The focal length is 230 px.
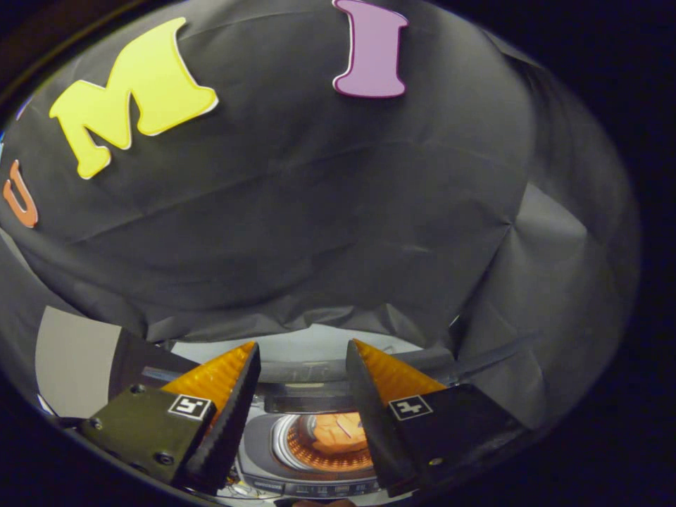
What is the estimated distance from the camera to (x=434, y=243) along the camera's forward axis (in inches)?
23.48

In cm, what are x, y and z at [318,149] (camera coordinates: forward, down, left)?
(37.3, -21.7, 3.0)

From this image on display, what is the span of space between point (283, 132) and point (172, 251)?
45.5 centimetres

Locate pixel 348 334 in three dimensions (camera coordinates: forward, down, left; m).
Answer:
(1.073, 0.461, -0.064)

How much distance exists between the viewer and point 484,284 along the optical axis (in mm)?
558

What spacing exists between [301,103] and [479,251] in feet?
1.86

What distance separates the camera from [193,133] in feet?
0.87

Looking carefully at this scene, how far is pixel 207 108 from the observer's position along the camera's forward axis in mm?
228

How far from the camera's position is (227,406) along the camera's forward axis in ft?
0.21

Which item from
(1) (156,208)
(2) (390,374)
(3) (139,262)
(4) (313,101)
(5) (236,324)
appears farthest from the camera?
(5) (236,324)

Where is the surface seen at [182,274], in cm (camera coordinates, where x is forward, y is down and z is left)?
(58.1, 7.4, 48.0)

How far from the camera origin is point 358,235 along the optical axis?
0.60m

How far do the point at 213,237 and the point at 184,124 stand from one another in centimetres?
32.7

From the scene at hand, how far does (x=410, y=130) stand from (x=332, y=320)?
0.95m

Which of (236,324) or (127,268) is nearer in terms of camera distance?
(127,268)

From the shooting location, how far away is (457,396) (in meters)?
0.07

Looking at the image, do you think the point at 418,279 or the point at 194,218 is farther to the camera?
the point at 418,279

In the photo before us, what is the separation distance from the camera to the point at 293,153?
37.0cm

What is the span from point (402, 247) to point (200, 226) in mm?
537

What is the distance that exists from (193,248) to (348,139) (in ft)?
1.56

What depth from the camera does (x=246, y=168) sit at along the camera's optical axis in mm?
367

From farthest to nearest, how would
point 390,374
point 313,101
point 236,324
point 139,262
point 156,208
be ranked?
point 236,324 → point 139,262 → point 156,208 → point 313,101 → point 390,374

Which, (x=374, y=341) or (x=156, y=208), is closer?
(x=156, y=208)
